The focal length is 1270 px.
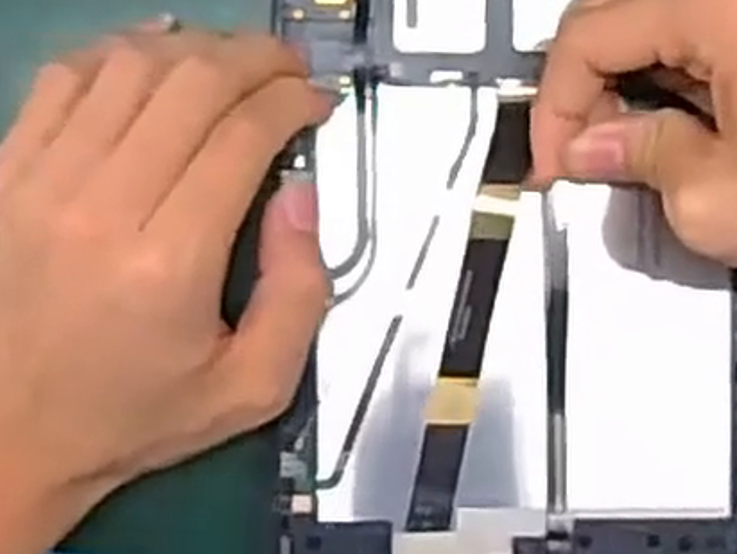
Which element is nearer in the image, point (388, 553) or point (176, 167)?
point (176, 167)

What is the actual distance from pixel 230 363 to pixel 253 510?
8.5cm

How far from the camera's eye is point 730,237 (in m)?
0.339

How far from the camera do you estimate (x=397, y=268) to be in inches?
16.02

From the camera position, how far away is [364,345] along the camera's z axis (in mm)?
409

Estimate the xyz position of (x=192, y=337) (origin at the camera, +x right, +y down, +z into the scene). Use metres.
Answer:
(-0.049, 0.017, 0.357)

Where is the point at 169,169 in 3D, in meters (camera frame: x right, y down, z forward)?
(-0.053, -0.029, 0.342)

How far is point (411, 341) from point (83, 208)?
0.118m

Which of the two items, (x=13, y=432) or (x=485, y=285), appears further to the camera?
(x=485, y=285)

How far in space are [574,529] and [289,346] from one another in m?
0.109

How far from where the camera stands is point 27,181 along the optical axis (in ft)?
1.155

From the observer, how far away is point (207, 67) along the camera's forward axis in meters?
0.348

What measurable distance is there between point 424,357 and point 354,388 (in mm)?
24

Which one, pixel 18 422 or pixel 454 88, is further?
pixel 454 88

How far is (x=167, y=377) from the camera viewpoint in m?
0.363

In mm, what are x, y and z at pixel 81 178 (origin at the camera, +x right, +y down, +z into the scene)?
(-78, -27, 347)

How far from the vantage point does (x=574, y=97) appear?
366mm

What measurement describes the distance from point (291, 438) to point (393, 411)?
33mm

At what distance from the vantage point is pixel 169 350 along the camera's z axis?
0.357 meters

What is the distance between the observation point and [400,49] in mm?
404
